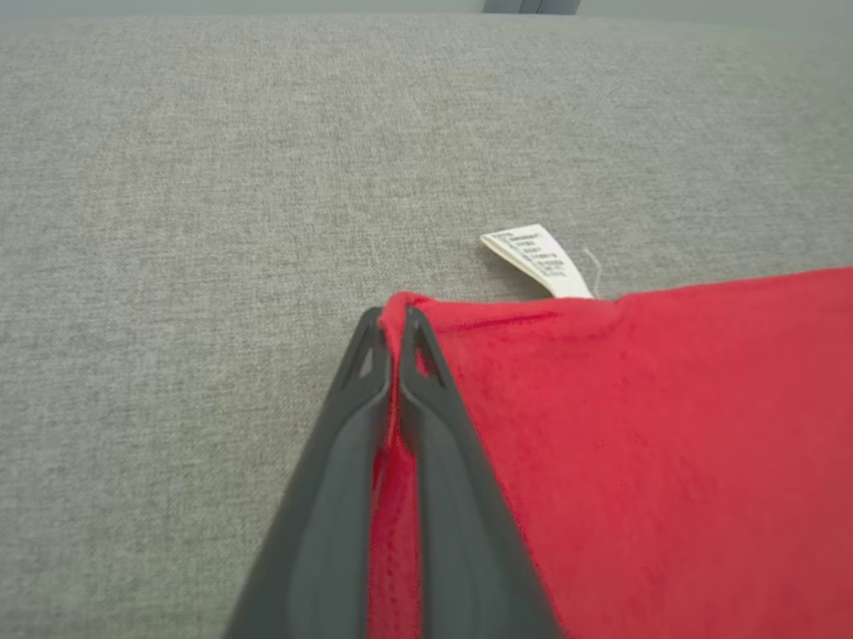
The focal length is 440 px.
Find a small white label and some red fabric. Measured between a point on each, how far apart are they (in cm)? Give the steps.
Small white label: pixel (522, 245), depth: about 13.3 cm
Red fabric: pixel (717, 422), depth: about 11.7 cm
Offset in the image plane: about 6.9 cm
Depth offset = 13.3 - 11.7 = 1.6 cm
Total distance = sqrt(offset in the image plane^2 + depth offset^2) = sqrt(6.9^2 + 1.6^2) = 7.1 cm
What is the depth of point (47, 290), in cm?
12.3
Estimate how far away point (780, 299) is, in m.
0.14
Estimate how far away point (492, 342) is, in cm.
12.1
